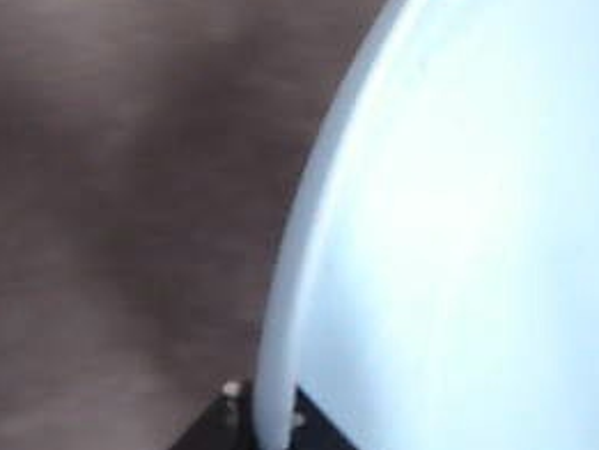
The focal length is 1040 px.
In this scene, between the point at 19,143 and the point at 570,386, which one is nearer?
the point at 570,386

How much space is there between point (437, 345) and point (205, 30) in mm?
186

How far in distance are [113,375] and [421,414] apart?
5.55 inches

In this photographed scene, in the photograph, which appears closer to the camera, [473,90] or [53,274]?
[473,90]

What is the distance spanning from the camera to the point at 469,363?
16.7 cm

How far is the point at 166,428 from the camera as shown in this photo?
282 mm

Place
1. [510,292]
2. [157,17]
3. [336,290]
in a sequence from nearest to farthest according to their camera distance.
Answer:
[336,290] < [510,292] < [157,17]

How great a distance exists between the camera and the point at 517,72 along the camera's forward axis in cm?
16.8

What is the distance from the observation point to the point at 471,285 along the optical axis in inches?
6.57

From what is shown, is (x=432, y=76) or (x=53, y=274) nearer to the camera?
(x=432, y=76)

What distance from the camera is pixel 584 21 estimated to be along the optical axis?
0.174 metres

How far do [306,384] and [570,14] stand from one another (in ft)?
0.250

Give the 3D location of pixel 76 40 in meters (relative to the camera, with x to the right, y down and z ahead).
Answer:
(-0.067, -0.056, 0.313)

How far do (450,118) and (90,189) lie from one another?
16.0cm

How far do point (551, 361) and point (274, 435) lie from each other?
0.076m

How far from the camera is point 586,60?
176 millimetres

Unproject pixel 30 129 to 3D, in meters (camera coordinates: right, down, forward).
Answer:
(-0.078, -0.028, 0.301)

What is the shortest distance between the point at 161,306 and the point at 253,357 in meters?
0.029

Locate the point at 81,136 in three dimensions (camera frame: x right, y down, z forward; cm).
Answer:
(-6.4, -2.6, 30.3)

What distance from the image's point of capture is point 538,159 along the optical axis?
0.566ft

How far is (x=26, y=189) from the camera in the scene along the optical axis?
11.59 inches

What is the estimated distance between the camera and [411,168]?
0.158 metres

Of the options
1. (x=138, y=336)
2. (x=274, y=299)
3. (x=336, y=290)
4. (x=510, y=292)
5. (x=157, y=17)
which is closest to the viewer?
(x=274, y=299)
